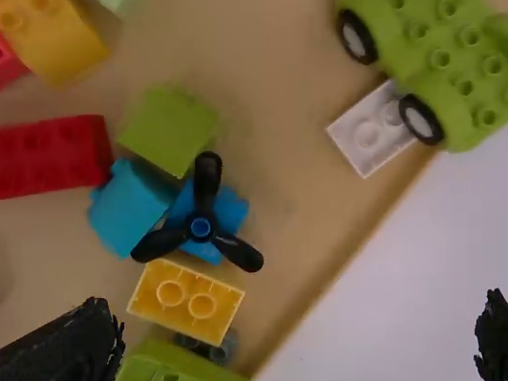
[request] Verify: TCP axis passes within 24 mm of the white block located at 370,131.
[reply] no
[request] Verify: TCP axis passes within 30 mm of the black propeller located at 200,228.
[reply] no
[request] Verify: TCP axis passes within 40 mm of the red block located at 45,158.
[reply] no
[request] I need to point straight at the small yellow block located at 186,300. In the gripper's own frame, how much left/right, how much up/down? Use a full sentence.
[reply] It's 51 mm to the left and 56 mm down in the gripper's frame.
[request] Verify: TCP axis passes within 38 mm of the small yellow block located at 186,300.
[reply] no
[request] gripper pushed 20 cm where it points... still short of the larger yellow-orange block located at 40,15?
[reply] no
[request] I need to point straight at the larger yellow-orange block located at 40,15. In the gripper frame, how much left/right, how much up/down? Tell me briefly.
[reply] Go 106 mm to the left and 69 mm up.
